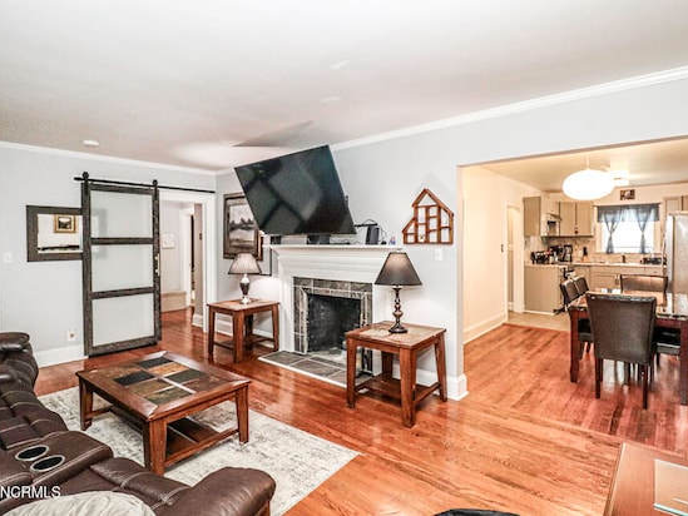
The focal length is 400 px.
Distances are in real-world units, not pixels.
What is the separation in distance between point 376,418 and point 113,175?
414cm

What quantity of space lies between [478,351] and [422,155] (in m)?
2.58

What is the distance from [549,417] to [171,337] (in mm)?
4703

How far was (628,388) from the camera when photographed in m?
3.54

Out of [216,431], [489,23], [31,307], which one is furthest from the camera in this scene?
[31,307]

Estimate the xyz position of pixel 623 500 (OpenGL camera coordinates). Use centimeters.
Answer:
(70, -61, -99)

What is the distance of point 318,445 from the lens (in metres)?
2.60

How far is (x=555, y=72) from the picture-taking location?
2.38 metres

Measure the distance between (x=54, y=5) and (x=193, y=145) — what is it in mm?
2478

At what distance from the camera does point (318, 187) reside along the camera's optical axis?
11.9 feet

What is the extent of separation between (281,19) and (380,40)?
0.50 metres

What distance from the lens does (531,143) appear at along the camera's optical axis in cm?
289

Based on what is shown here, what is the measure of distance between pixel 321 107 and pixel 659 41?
203cm

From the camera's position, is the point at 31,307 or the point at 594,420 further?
the point at 31,307

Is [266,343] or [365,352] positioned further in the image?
[266,343]

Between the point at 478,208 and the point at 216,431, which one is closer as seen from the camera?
the point at 216,431

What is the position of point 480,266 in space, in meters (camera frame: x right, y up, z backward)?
(1.95, -0.12, -5.65)

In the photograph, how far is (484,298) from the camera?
5.76m

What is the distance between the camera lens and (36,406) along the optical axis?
7.34 feet

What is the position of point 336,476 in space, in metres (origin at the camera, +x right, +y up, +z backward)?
(-0.04, -1.24, -2.26)

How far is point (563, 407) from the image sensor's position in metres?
3.16

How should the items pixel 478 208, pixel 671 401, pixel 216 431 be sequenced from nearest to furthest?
pixel 216 431
pixel 671 401
pixel 478 208

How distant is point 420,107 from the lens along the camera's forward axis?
3.00 meters
